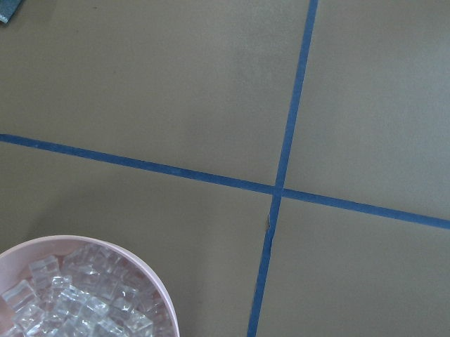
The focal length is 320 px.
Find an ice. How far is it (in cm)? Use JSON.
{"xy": [21, 295], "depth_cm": 32.1}
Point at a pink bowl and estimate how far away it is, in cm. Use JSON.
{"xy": [15, 260], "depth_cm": 29.7}
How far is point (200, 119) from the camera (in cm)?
38.7
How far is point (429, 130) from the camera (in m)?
0.382
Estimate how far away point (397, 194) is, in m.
0.376
